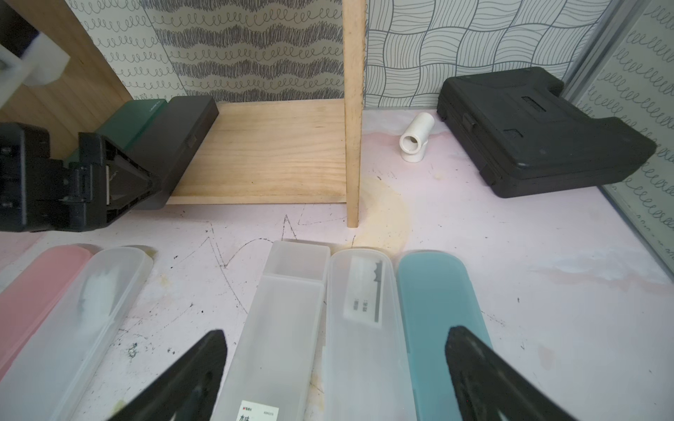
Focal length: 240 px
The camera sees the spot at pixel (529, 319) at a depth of 243 mm.
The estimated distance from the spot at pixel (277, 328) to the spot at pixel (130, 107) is 389 mm.
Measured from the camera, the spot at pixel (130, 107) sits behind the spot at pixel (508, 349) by 137 mm.
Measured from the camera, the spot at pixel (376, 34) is 434 mm away.
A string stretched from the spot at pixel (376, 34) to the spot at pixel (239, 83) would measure 304 mm.
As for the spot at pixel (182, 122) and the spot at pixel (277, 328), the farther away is the spot at pixel (182, 122).
